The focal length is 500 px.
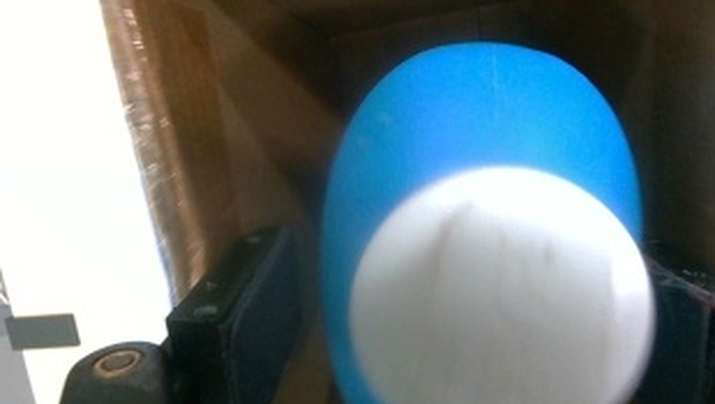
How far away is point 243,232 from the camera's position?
0.325ft

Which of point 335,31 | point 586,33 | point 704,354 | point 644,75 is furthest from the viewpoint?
point 335,31

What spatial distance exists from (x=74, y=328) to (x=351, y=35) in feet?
0.812

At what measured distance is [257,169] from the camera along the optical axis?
13.2 centimetres

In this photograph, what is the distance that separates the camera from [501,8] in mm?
219

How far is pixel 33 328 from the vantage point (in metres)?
0.325

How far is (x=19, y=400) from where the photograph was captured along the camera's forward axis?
3.911 ft

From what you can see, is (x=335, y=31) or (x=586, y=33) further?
(x=335, y=31)

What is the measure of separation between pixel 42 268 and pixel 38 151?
2.82 inches

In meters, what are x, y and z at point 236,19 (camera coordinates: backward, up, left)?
(-0.129, 0.045, 0.030)

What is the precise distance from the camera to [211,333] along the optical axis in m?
0.068

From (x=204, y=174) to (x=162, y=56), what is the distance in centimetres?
2.3

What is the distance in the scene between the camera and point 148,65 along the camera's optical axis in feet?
0.292

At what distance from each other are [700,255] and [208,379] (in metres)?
0.076

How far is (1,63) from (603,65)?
12.39 inches

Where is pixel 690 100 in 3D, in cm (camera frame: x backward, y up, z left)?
(-8.8, 1.9, -6.1)

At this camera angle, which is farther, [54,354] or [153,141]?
[54,354]

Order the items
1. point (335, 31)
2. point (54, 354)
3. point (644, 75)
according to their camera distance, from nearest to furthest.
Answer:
point (644, 75)
point (335, 31)
point (54, 354)

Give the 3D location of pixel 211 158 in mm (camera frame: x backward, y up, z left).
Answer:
(-106, 9, 30)

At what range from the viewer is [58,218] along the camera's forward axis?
1.008 ft

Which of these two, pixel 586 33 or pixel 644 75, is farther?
pixel 586 33

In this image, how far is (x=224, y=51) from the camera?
12.1 centimetres

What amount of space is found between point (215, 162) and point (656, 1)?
96 mm
